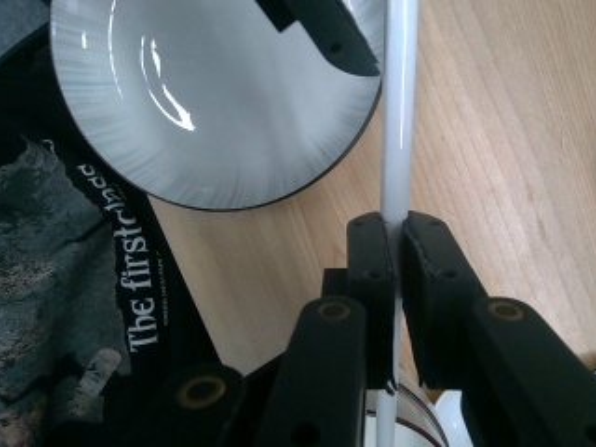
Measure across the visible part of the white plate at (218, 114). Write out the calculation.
Actual span ≈ 16.4 cm
Opposite edges: (69, 105), (373, 105)
Span in pixels = 373 − 69 = 304 px
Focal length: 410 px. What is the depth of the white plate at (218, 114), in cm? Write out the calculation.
Depth = focal length × actual span / span in pixels = 410 × 16.4 / 304 = 22.1 cm
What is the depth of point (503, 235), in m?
0.245
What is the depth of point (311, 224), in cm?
25.2
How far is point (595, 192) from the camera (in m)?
0.238
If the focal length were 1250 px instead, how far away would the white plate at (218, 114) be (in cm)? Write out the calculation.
Depth = focal length × actual span / span in pixels = 1250 × 16.4 / 304 = 67.4 cm
